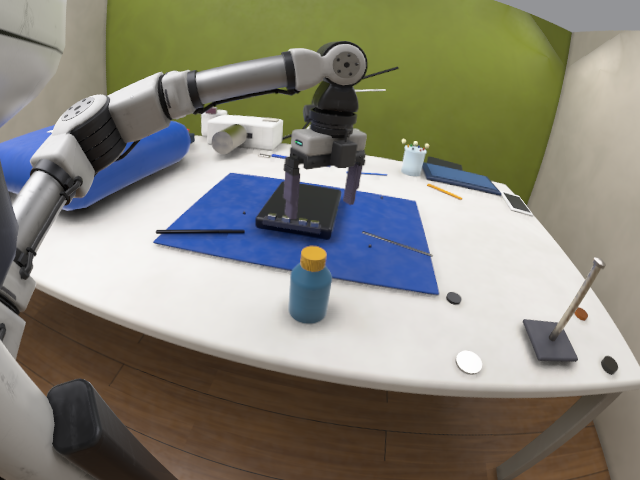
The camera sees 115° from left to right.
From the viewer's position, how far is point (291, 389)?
49.61 inches

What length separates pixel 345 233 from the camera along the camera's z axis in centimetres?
92.8

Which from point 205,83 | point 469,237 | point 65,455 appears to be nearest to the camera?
point 65,455

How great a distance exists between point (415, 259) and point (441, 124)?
1.693 m

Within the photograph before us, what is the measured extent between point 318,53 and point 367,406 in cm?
129.0

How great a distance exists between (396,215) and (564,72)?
2.103 metres

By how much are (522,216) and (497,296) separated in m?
0.727

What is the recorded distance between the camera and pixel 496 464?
95.3 cm

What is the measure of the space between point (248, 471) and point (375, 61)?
2.430m

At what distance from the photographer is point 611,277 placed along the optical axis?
1.217 meters

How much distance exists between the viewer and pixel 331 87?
39.3cm

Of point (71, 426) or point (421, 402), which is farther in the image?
point (421, 402)

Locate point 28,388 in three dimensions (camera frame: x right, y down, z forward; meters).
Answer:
(-0.110, 0.056, 0.075)

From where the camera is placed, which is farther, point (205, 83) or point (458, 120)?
point (458, 120)

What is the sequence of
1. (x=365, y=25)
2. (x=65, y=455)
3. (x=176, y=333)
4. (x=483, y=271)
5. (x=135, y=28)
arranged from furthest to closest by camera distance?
(x=135, y=28) > (x=365, y=25) > (x=483, y=271) > (x=176, y=333) > (x=65, y=455)

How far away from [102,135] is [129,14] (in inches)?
109.94

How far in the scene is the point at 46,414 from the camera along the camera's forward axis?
8.0cm

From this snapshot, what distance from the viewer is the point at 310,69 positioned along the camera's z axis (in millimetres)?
373

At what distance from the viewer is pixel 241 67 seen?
1.196ft

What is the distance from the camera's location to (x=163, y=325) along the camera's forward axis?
1.868ft

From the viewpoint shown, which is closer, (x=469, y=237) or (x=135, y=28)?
(x=469, y=237)

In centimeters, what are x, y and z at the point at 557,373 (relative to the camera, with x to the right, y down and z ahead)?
(52.9, 29.7, 52.9)

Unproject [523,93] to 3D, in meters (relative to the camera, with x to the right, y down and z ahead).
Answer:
(1.521, -1.095, 1.873)
